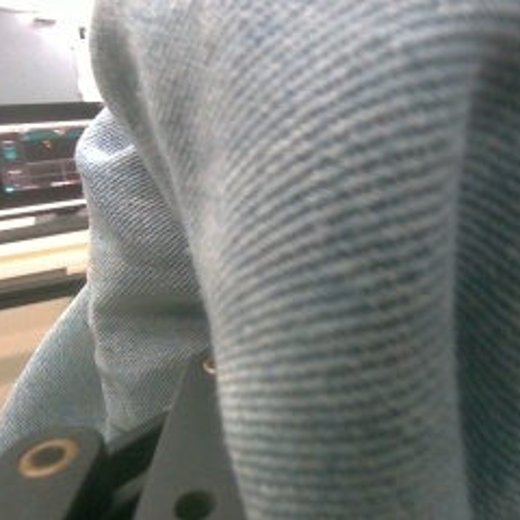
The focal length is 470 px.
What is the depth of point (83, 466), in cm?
6.6
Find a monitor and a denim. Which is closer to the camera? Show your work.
Monitor: pixel (11, 141), depth ≈ 145.0 cm
Denim: pixel (349, 157), depth ≈ 4.9 cm
Depths: 4.9 < 145.0
Answer: denim
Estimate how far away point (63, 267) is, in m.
1.096
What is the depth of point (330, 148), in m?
0.049
